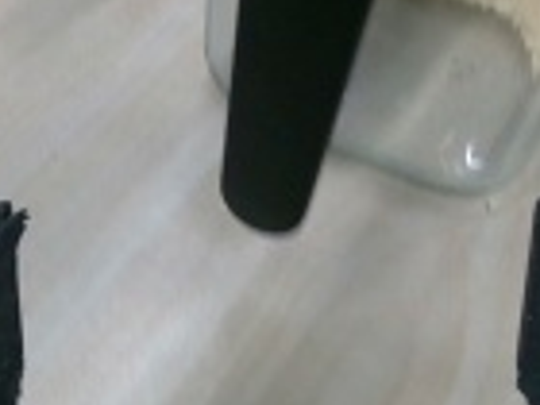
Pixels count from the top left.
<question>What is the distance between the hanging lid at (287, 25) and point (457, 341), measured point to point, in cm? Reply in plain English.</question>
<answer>The distance from the hanging lid at (287, 25) to point (457, 341) is 7.2 cm.</answer>
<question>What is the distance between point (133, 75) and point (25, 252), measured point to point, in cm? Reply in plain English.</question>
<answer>The distance from point (133, 75) to point (25, 252) is 5.1 cm.</answer>
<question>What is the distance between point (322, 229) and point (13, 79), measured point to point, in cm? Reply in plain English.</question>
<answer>The distance from point (322, 229) to point (13, 79) is 7.7 cm.</answer>
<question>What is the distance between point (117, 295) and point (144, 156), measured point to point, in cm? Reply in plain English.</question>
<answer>The distance from point (117, 295) to point (144, 156) is 3.4 cm.</answer>
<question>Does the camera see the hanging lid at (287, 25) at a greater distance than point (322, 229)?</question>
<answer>No.</answer>
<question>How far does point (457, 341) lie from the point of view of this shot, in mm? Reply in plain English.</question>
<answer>Point (457, 341) appears at a camera distance of 156 mm.</answer>
